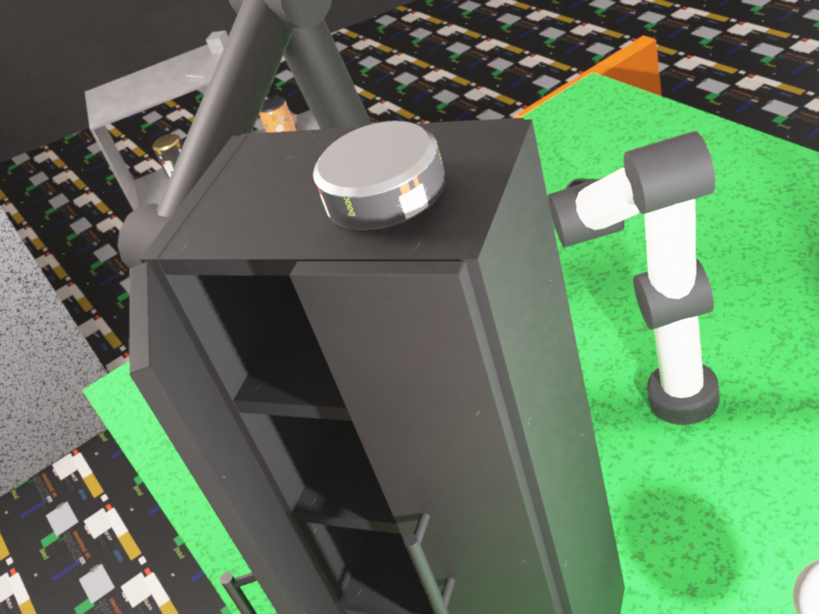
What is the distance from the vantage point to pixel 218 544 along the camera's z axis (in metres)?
1.264

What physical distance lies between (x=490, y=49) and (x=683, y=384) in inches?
114.15

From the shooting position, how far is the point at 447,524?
0.776m

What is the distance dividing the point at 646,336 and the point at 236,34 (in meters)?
0.675

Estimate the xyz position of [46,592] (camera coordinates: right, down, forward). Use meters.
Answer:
(-0.870, 0.684, 2.341)

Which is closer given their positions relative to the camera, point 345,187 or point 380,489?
point 345,187

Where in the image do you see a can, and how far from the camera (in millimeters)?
(380, 176), 623 millimeters

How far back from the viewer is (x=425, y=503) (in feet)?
2.512

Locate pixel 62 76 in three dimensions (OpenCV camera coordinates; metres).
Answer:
(-1.459, -0.971, 4.109)

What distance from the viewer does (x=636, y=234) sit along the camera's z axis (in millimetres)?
1518

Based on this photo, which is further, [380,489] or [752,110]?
[752,110]

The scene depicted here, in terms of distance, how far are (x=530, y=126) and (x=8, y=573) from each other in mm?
2182

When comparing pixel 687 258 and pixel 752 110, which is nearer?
pixel 687 258

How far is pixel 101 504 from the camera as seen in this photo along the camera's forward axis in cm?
251.5

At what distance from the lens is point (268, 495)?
818 millimetres

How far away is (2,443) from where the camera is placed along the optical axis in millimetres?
2565

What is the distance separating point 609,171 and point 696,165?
2.342 ft

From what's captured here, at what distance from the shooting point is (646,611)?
1045 mm
